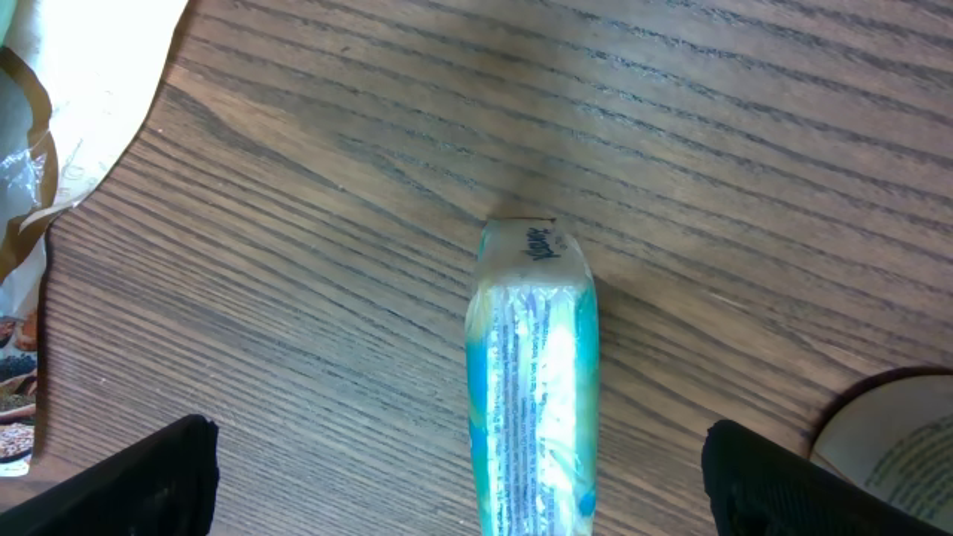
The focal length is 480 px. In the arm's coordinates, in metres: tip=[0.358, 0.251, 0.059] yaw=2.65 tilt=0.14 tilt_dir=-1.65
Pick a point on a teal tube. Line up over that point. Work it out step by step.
Teal tube: at (535, 389)
Spot straight below the gripper: (474, 407)
Offset right in the image ≈ 0.013 m
Offset up in the image ≈ 0.005 m
Image right, in the arm's axes = (cos(yaw), sin(yaw)) = (cos(2.65), sin(2.65)) = (-0.882, 0.472)
Image up, in the arm's axes = (-sin(yaw), cos(yaw)) = (-0.472, -0.882)
Move = offset right * image right + offset up * image up = 0.013 * (-0.882, 0.472) + 0.005 * (-0.472, -0.882) = (-0.014, 0.002) m
New position = tip + move = (0.358, 0.251) + (-0.014, 0.002) = (0.344, 0.253) m
Distance to move = sqrt((-0.014)^2 + 0.002^2) = 0.014 m
Already lined up (within 0.02 m)? 0.014 < 0.02, so yes
